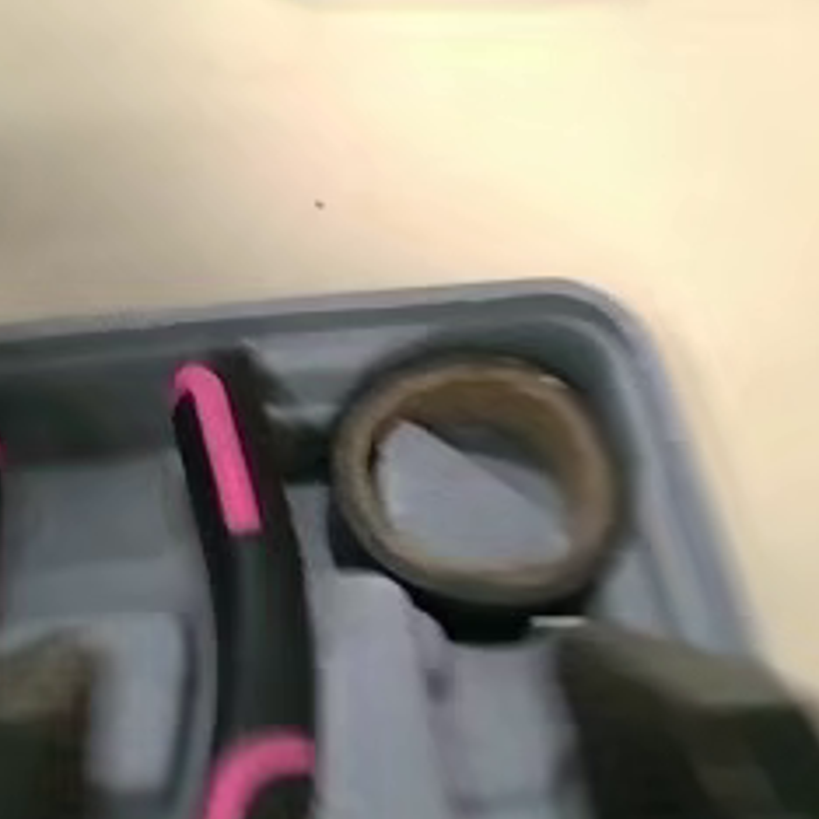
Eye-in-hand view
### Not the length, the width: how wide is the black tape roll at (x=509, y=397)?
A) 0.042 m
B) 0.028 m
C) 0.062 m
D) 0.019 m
A

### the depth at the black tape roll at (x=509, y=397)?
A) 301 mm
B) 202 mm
B

